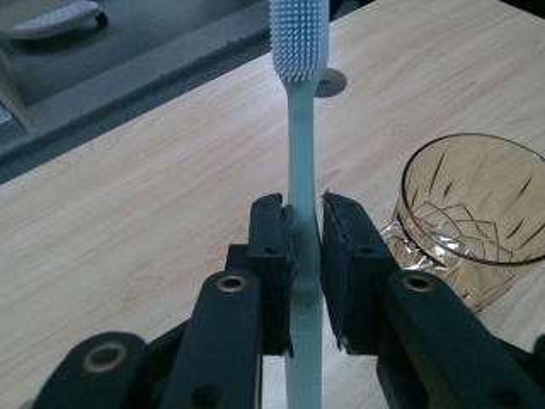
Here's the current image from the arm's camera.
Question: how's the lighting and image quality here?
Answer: it's a bit dim and slightly grainy, but the main things are easy to make out.

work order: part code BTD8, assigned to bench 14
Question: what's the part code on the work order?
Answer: BTD8

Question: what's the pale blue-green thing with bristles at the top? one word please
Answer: toothbrush

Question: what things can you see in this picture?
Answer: a toothbrush held in a black gripper, an amber glass cup and a light wooden table.

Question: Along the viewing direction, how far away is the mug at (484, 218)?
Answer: 0.8 feet

